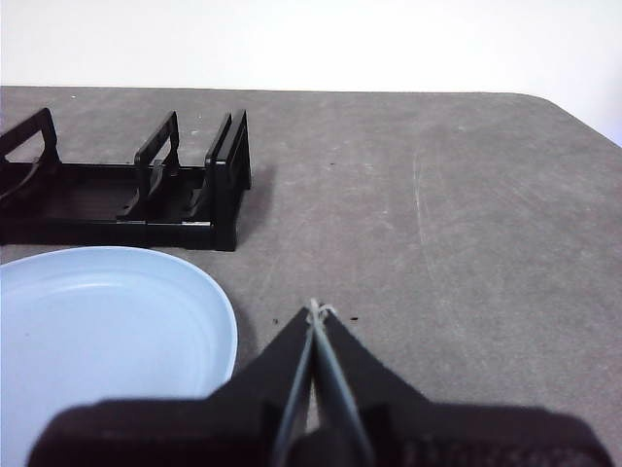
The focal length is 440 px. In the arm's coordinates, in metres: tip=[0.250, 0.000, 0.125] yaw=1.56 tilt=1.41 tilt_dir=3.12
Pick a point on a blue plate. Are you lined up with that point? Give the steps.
Blue plate: pixel (96, 330)
Where the gripper would land if lowered vertically: below the picture
Gap right in the picture ≈ -0.134 m
Gap up in the picture ≈ 0.107 m
Picture right, in the arm's axes = (cos(yaw), sin(yaw)) = (cos(1.56), sin(1.56)) = (0.011, 1.000)
Picture up, in the arm's axes = (-sin(yaw), cos(yaw)) = (-1.000, 0.011)
Move = gap right · picture right + gap up · picture up = -0.134 · (0.011, 1.000) + 0.107 · (-1.000, 0.011) = (-0.108, -0.133) m
Goal = tip + move = (0.250, 0.000) + (-0.108, -0.133) = (0.142, -0.133) m
Length of the move = √((-0.108)² + (-0.133)²) = 0.171 m
Lined up (within 0.02 m)? 0.171 ≥ 0.02, so no
